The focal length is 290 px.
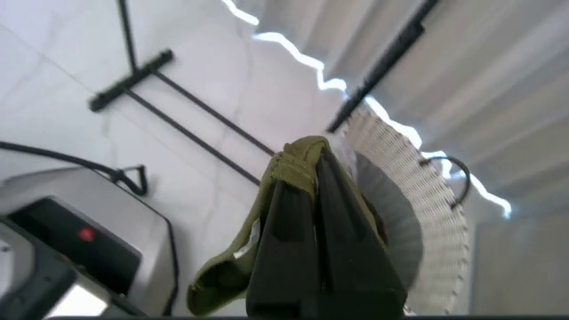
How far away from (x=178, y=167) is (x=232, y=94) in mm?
420

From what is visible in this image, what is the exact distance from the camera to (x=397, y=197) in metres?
0.89

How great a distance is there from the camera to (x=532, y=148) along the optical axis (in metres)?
1.19

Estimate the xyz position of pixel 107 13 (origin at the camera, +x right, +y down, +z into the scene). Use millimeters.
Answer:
(-761, -643, 1240)

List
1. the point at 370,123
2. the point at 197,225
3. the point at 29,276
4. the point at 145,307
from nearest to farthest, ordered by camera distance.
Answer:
the point at 29,276 < the point at 145,307 < the point at 370,123 < the point at 197,225

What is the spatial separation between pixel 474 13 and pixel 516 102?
1.271ft

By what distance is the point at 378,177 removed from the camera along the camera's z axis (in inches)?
36.28

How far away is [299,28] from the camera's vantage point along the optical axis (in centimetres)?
140.7

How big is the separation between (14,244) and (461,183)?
5.434 ft

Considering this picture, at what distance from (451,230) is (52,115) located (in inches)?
50.52

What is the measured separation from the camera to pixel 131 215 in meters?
0.67

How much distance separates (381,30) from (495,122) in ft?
2.01

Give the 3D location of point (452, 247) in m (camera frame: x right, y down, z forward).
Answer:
(0.427, 0.217, 0.713)

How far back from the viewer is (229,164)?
1.09m

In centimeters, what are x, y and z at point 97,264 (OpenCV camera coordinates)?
(-39.6, 22.2, 61.2)

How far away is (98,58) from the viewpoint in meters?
1.13

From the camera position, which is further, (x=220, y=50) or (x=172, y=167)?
(x=220, y=50)

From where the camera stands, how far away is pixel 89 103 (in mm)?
1012

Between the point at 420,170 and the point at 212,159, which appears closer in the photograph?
the point at 420,170

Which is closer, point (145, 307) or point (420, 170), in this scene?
point (145, 307)

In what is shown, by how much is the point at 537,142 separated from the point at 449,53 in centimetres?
52.1

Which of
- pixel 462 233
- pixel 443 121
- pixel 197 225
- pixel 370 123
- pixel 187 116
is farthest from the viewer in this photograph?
pixel 443 121

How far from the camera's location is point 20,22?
1.09m
